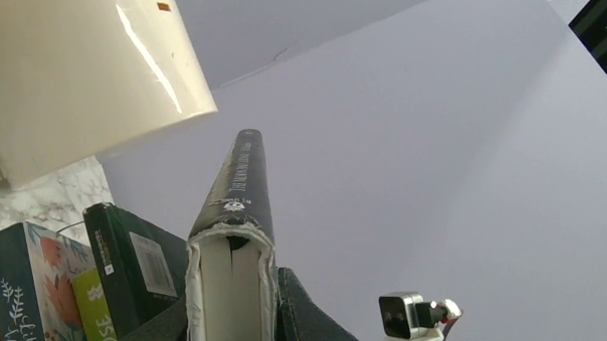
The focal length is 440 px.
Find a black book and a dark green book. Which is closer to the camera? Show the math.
Black book: at (232, 287), depth ~ 7.9 cm
Dark green book: at (140, 253), depth ~ 20.8 cm
Comparison: 7.9 < 20.8
Closer: black book
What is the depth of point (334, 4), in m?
0.78
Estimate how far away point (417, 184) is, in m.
0.79
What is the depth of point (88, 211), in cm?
19.9
